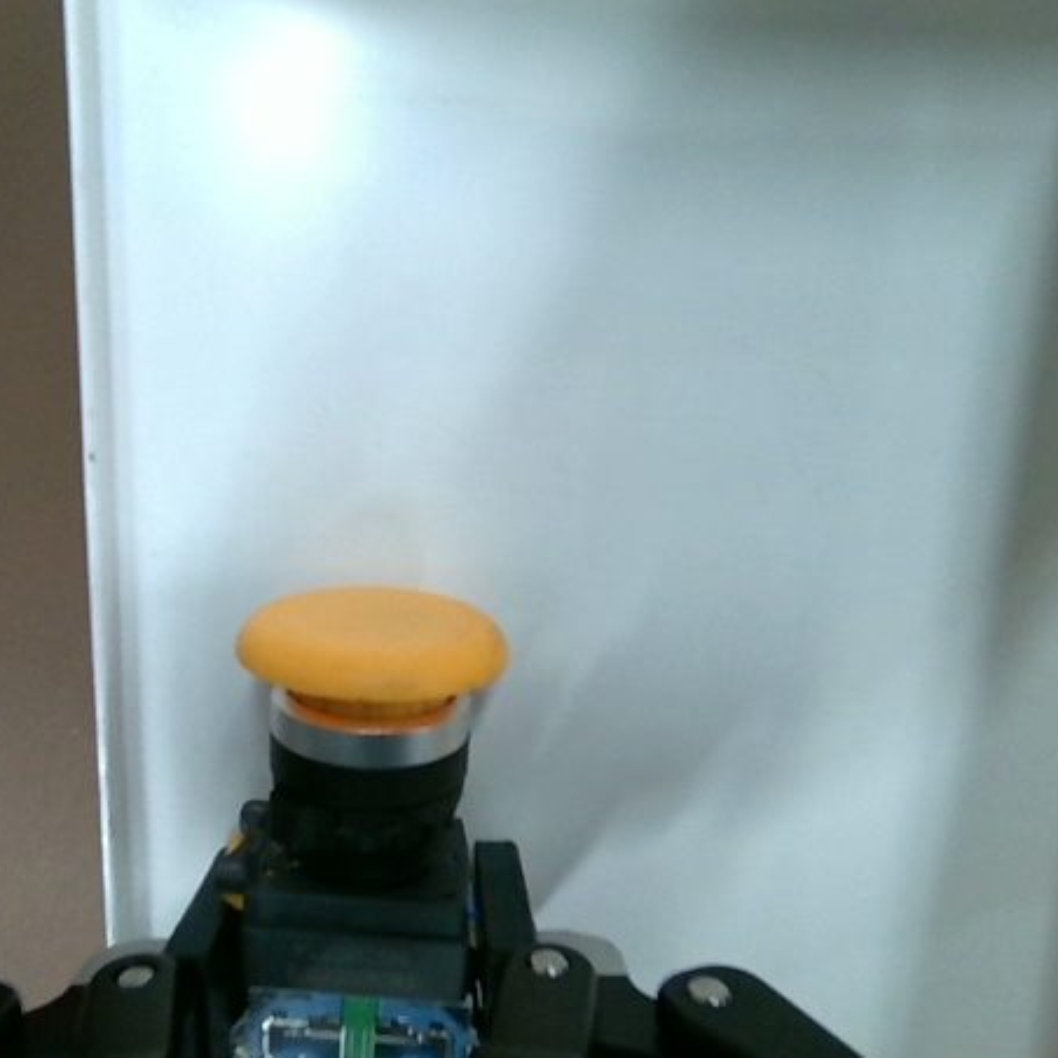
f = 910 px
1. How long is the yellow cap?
About 3.6 cm.
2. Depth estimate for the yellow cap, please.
About 11.8 cm.
